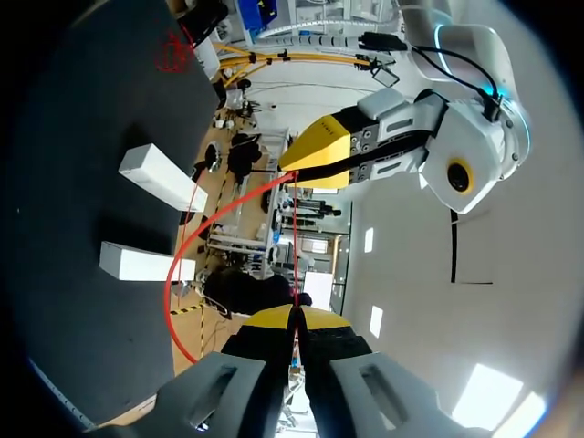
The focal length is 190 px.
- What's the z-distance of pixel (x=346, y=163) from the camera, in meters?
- Approx. 0.131 meters.
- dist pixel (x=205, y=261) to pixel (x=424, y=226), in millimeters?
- Approx. 2782 millimeters.
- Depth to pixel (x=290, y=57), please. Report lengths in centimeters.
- Approx. 142.4 centimeters.
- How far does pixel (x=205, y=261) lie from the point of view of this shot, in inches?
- Approx. 80.2 inches.
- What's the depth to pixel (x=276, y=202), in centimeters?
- Approx. 210.0 centimeters.
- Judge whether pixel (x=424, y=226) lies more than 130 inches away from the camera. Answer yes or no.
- No.
